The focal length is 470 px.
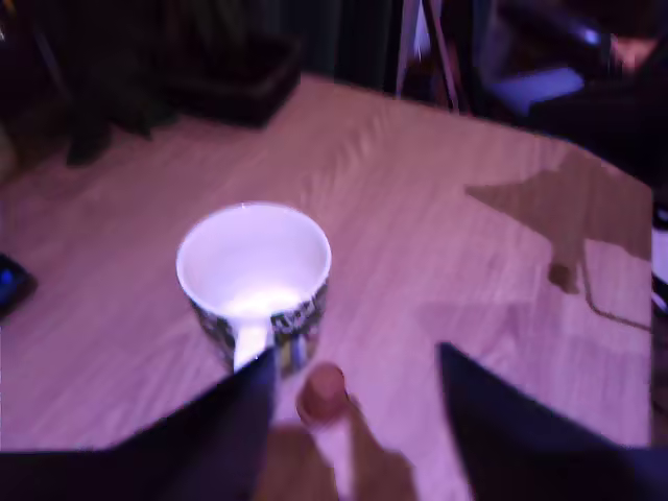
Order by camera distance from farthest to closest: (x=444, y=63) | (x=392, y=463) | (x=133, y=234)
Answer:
(x=444, y=63)
(x=133, y=234)
(x=392, y=463)

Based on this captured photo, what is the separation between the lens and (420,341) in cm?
31.0

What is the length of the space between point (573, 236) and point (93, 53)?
0.429 m

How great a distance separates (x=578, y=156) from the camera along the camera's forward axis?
0.459 m

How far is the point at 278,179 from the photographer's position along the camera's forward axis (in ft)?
1.389

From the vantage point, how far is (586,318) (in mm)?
326

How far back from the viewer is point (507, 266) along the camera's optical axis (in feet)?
1.172

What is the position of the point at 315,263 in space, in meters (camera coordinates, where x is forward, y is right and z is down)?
(0.276, -0.010, 0.008)

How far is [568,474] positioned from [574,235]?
357mm

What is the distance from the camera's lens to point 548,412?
0.297ft

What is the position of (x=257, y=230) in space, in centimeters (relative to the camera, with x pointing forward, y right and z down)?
(28.9, -4.6, -1.2)

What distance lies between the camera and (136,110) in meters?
0.443

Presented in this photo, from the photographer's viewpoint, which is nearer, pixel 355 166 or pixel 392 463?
pixel 392 463

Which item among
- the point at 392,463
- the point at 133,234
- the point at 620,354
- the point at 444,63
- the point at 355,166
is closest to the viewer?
the point at 392,463

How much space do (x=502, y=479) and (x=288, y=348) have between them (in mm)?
181

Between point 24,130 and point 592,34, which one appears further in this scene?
point 592,34

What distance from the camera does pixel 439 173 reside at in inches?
17.08

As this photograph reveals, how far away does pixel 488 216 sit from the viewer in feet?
1.297

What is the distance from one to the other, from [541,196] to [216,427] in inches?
15.47

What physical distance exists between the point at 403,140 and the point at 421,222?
4.65 inches

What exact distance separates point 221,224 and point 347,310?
0.105 metres

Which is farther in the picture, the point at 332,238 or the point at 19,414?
the point at 332,238

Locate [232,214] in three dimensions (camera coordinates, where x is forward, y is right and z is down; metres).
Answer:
(0.278, -0.059, -0.021)
